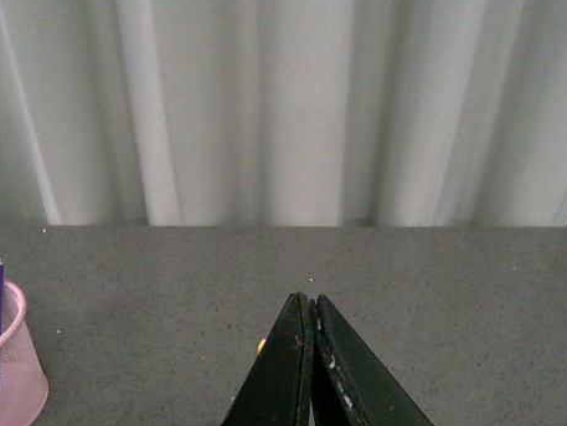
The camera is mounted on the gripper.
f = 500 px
Prompt: Depth estimate for pixel (287, 140), please.
Response: 0.586 meters

Prompt: Which of these is closer to the viewer: pixel (462, 149) or pixel (46, 386)?
Response: Pixel (46, 386)

Prompt: Between pixel (499, 286) and pixel (46, 386), what's the distance?
Response: 0.453 meters

Prompt: If I'm looking through this camera, how far away is pixel (352, 55)?
Response: 0.533 meters

